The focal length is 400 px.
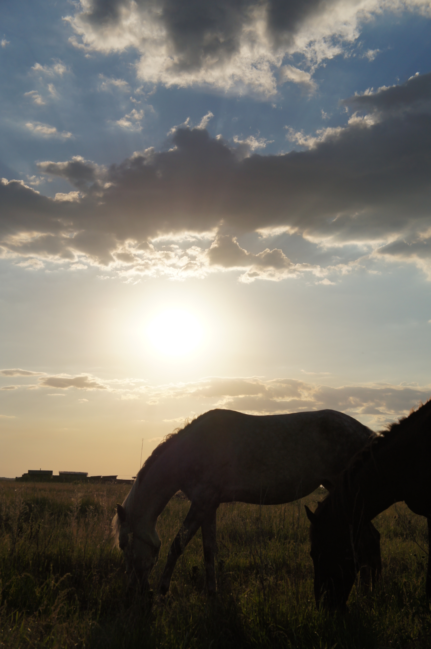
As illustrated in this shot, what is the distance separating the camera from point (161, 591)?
521 cm

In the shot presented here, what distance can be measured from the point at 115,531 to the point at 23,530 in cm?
347

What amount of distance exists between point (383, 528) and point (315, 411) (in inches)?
232

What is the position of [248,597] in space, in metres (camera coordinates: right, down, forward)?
(0.39, 3.16, 4.60)

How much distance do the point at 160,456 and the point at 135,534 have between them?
122 cm

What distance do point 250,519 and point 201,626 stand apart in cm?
632

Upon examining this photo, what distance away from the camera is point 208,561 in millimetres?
5621

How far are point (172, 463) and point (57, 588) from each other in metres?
2.22

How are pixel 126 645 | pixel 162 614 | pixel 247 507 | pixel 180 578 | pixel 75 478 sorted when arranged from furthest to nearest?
pixel 75 478 > pixel 247 507 > pixel 180 578 > pixel 162 614 > pixel 126 645

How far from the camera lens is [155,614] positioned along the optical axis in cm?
446

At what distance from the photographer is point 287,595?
479 centimetres

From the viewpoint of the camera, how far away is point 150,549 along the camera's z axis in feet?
19.2

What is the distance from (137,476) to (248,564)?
2331 mm

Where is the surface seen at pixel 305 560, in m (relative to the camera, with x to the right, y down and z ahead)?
(1.53, 4.00, 6.75)

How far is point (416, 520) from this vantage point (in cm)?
1166

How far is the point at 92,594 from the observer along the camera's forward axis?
194 inches

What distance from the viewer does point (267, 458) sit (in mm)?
6297

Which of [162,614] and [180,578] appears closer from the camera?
[162,614]

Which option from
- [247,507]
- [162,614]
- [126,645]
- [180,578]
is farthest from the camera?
[247,507]

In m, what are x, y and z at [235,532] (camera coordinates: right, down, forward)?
(0.46, 4.75, 9.11)

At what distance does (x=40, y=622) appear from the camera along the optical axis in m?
3.79

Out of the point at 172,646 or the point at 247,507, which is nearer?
the point at 172,646

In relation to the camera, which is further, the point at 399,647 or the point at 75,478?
the point at 75,478
